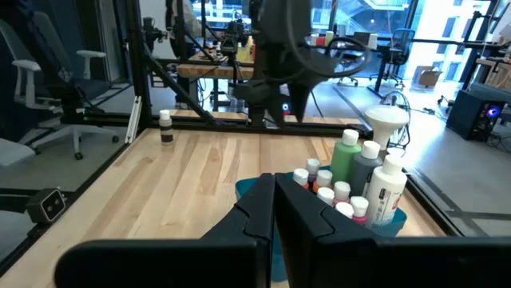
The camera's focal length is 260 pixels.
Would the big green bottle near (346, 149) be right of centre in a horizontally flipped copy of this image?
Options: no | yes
no

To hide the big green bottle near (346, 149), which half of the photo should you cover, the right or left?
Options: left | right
right

